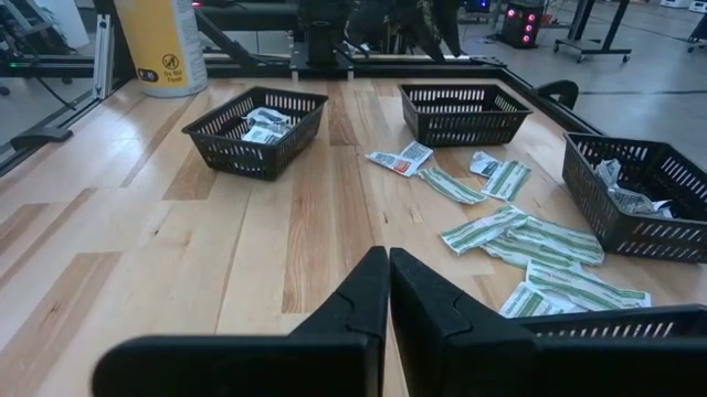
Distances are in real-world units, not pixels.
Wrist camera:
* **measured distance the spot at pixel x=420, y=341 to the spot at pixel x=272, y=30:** 112.9 cm.
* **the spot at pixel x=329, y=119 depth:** 55.2 cm.
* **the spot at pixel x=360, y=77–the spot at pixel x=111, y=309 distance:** 61.2 cm.
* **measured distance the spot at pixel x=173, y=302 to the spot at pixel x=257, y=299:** 6.0 cm.
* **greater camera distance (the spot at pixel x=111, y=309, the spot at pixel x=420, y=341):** The spot at pixel x=111, y=309.
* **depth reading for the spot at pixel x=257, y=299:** 26.1 cm.
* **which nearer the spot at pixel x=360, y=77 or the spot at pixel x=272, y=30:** The spot at pixel x=360, y=77.
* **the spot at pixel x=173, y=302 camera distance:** 25.6 cm.
